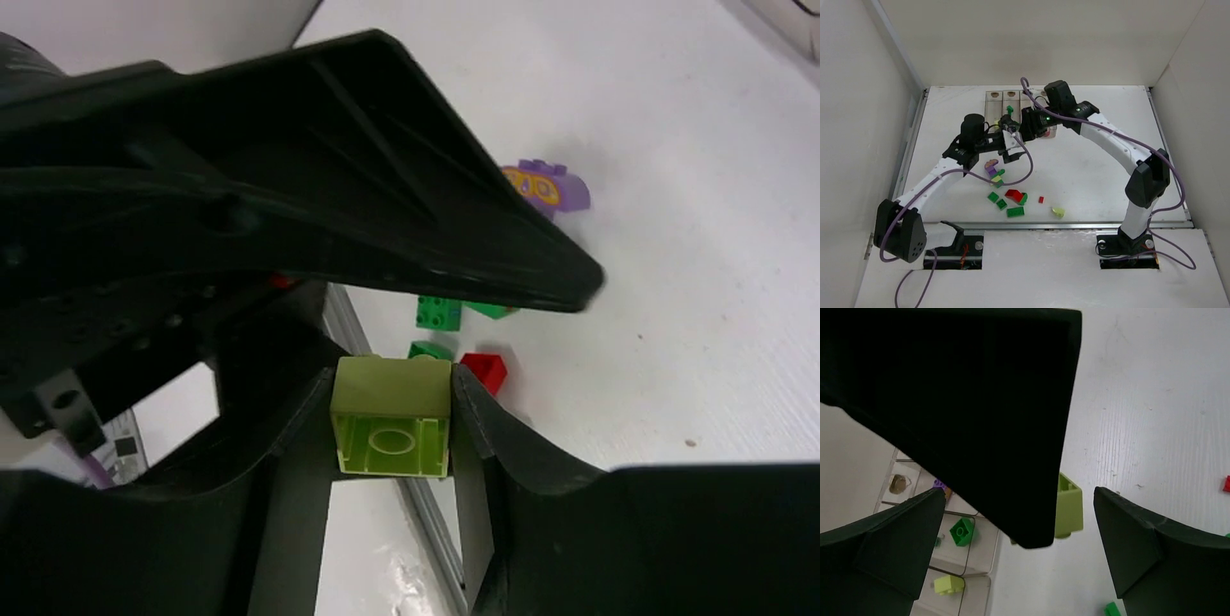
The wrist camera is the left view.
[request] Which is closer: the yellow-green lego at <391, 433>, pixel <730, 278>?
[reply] The yellow-green lego at <391, 433>.
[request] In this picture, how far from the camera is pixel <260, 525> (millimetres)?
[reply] 71 mm.
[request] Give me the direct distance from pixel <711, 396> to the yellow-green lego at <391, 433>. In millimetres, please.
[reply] 242 mm.
